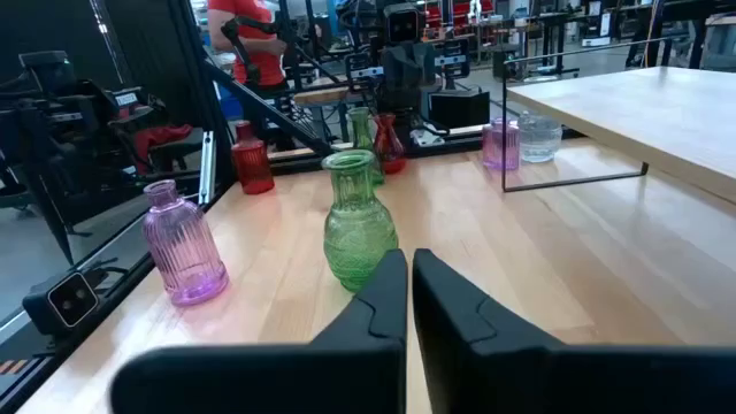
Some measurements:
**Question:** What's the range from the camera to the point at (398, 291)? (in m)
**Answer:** Its depth is about 0.077 metres.

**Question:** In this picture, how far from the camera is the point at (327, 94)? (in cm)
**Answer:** The camera is 214.2 centimetres from the point at (327, 94).

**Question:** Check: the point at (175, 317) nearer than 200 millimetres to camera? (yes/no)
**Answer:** No.

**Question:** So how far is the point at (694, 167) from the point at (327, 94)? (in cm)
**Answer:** Just about 207.5 centimetres.

